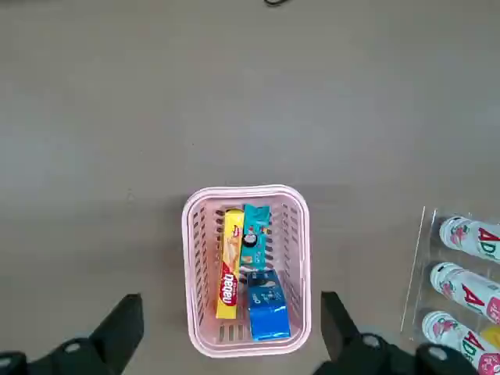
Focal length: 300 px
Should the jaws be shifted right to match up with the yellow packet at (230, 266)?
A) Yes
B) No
B) No
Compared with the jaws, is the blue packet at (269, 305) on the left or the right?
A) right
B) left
A) right
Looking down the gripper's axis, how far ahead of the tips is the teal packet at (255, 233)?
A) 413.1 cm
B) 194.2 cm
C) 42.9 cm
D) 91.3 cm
C) 42.9 cm
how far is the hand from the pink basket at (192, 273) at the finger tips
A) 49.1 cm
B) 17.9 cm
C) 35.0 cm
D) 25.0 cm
C) 35.0 cm
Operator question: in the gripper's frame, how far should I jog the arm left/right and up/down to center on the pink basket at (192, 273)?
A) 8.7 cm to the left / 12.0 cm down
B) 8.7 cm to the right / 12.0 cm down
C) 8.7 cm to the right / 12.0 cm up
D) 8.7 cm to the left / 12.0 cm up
A) 8.7 cm to the left / 12.0 cm down
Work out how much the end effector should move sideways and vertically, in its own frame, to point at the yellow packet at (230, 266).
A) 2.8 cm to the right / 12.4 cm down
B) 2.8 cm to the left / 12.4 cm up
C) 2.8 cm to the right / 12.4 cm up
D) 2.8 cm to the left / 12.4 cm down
D) 2.8 cm to the left / 12.4 cm down
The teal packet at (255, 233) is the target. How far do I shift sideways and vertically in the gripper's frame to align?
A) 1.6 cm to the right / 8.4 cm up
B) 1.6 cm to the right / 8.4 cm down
B) 1.6 cm to the right / 8.4 cm down
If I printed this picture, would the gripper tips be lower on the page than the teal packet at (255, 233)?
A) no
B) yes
B) yes
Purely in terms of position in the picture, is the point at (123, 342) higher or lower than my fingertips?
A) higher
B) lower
B) lower
